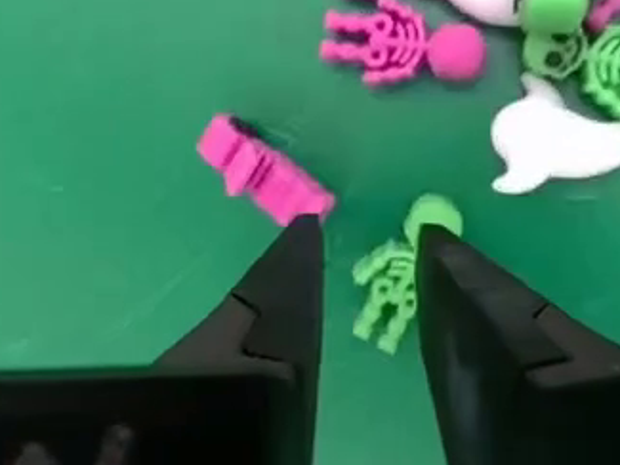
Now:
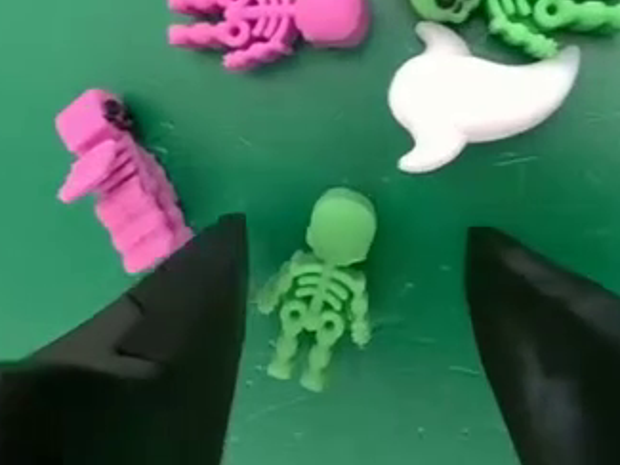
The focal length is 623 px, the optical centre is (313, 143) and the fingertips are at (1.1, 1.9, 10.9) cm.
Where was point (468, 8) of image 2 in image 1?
[570, 70]
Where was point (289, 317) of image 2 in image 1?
[378, 289]
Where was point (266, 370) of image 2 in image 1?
[352, 328]
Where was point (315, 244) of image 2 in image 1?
[410, 236]
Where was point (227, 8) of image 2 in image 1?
[372, 35]
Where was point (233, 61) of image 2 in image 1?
[371, 79]
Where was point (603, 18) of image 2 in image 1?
out of view
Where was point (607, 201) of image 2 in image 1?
out of view
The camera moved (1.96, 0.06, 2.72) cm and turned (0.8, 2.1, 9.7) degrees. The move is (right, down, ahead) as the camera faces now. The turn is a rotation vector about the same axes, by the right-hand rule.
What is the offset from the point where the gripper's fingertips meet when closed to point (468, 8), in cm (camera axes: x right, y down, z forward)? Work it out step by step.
In image 1: (570, 70)
Lens distortion: small
Without the rotation = (570, 70) rotated by (-0.8, -2.1, -9.7) degrees = (528, 40)
Disparity in x = 528 - 468 = 60 px
Pixels from centre = 528 - 313 = 215 px
Depth = (focal length * move right - pixels from centre * move ahead) / disparity = (623 * 1.96 - 215 * 2.72) / 60 = (1221.08 - 584.8) / 60 = 636.28 / 60 = 10.6 cm
Right of the camera = (x - centre x) * depth / focal length = (468 - 313) * 10.6 / 623 = 2.6 cm
Down from the camera = (y - centre y) * depth / focal length = (8 - 143) * 10.6 / 623 = -2.3 cm
Offset = (right, down, depth) - fingertips = (2.6, -2.3, 10.6) - (1.1, 1.9, 10.9) = (1.5, -4.2, -0.3) cm
Would closing now pinch that exact spot? no
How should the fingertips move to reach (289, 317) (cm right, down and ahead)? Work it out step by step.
In image 1: (378, 289)
Lens distortion: small
Without the rotation = (378, 289) rotated by (-0.8, -2.1, -9.7) degrees = (380, 286)
Disparity in x = 380 - 289 = 91 px
Pixels from centre = 380 - 313 = 67 px
Depth = (focal length * move right - pixels from centre * move ahead) / disparity = (623 * 1.96 - 67 * 2.72) / 91 = (1221.08 - 182.24) / 91 = 1038.84 / 91 = 11.4 cm
Right of the camera = (x - centre x) * depth / focal length = (289 - 313) * 11.4 / 623 = -0.4 cm
Down from the camera = (y - centre y) * depth / focal length = (317 - 143) * 11.4 / 623 = 3.2 cm
Offset = (right, down, depth) - fingertips = (-0.4, 3.2, 11.4) - (1.1, 1.9, 10.9) = (-1.5, 1.3, 0.5) cm
Would closing now pinch that exact spot? maybe
